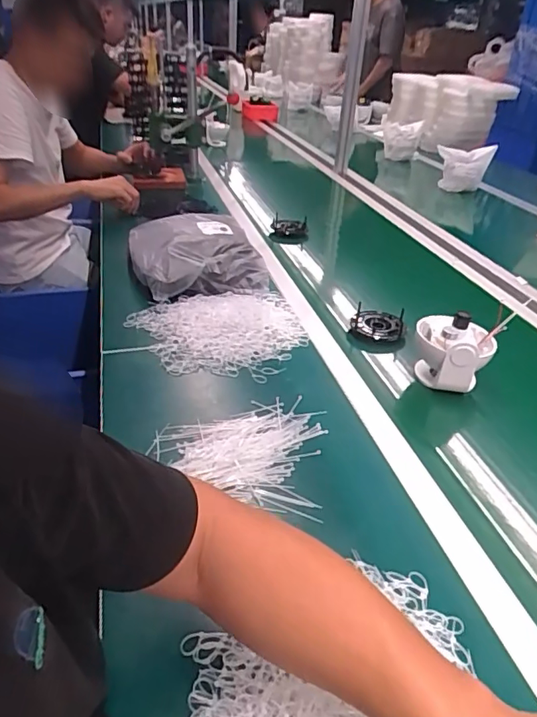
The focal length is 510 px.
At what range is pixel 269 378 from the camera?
31.08 inches

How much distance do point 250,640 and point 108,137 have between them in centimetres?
261.4

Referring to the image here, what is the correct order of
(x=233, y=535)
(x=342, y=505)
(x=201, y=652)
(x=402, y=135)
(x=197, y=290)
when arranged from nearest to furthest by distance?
(x=233, y=535) → (x=201, y=652) → (x=342, y=505) → (x=197, y=290) → (x=402, y=135)

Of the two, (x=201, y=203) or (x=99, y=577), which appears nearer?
(x=99, y=577)

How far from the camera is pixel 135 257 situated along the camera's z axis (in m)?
1.009

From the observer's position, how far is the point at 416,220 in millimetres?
1455

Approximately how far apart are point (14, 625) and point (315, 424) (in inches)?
19.08

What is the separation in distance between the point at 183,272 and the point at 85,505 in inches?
28.32

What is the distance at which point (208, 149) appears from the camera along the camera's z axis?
84.75 inches

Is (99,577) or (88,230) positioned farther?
(88,230)

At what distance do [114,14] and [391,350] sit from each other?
5.961 feet

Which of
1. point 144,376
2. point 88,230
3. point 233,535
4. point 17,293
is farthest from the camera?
point 88,230

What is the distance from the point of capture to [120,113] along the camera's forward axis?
239.0 cm

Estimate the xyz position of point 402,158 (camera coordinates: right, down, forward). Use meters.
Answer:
(0.586, -0.873, 2.244)

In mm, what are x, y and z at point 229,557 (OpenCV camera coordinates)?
(-27, 136, 352)

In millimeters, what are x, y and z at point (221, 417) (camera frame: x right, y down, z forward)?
(-64, 80, 696)

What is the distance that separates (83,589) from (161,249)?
77.5cm

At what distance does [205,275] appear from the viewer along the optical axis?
3.227ft

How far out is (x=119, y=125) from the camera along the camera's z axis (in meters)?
2.414

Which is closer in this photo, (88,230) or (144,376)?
(144,376)

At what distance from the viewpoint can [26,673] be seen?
253 mm

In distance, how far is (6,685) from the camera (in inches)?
9.38

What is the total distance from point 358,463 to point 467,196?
1.509 meters
